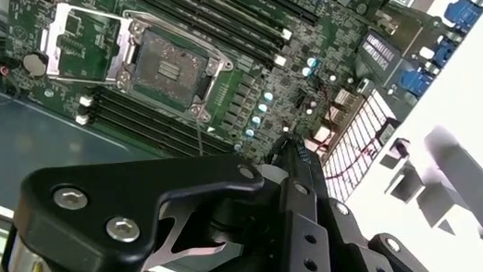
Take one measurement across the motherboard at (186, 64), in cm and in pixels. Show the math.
Actual size ≈ 31.9 cm
Edge pixels: (12, 64), (357, 64)
Size in the image = 357 − 12 = 345 px
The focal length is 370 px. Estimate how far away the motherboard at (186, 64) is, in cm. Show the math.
Distance from the camera = focal length × actual size ÷ size in the image = 370 × 31.9 ÷ 345 = 34.2 cm
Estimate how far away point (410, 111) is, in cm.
19.6
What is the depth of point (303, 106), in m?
0.350
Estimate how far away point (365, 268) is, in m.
0.092
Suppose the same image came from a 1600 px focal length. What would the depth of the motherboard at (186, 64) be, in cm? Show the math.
Distance from the camera = focal length × actual size ÷ size in the image = 1600 × 31.9 ÷ 345 = 147.9 cm
